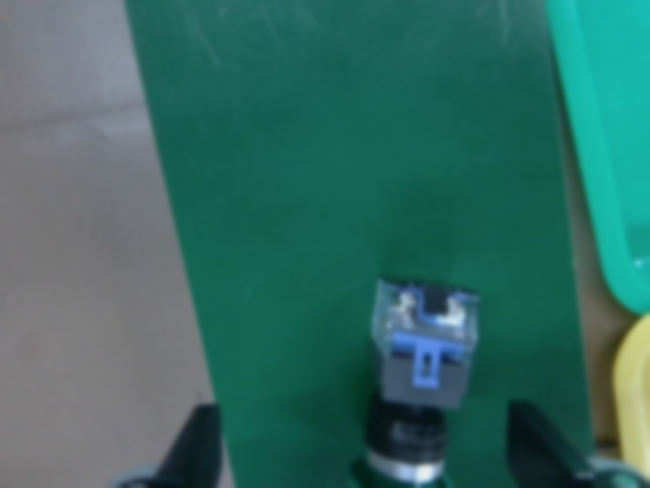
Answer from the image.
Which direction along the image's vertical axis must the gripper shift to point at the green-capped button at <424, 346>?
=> up
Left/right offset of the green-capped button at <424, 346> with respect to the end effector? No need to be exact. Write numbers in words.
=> right twenty-one millimetres
